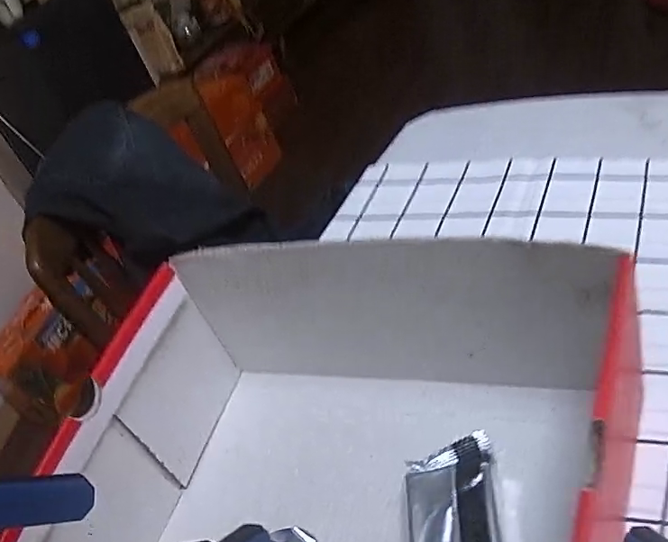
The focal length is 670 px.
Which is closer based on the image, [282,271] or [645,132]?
[282,271]

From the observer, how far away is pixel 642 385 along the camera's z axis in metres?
0.326

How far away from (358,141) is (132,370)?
1.905m

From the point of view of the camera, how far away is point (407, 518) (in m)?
0.343

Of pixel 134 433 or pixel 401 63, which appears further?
pixel 401 63

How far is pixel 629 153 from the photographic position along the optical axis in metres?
0.504

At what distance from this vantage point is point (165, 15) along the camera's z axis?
2707 mm

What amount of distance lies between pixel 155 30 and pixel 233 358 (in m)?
2.282

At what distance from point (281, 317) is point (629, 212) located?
25.7cm

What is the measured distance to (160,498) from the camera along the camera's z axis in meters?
0.397

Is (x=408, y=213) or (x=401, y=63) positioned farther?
(x=401, y=63)

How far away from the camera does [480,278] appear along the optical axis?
1.089 feet

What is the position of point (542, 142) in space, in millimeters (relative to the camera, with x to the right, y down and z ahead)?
(175, -115, 557)

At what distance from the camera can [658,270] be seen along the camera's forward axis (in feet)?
1.324

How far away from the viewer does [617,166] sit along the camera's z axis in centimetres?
49.8

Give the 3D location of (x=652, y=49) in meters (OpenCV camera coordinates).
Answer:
(1.043, -0.804, 2.041)

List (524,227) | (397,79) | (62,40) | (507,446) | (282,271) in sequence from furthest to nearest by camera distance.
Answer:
(397,79) > (62,40) > (524,227) > (282,271) > (507,446)

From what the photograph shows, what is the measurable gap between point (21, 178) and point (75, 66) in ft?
1.418

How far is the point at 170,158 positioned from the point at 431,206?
0.516 metres

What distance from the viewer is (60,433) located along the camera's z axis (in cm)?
33.7

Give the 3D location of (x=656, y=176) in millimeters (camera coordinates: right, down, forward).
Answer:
(243, -80, 473)

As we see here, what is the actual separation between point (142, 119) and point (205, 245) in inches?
8.93

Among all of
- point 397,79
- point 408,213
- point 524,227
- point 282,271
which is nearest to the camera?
point 282,271
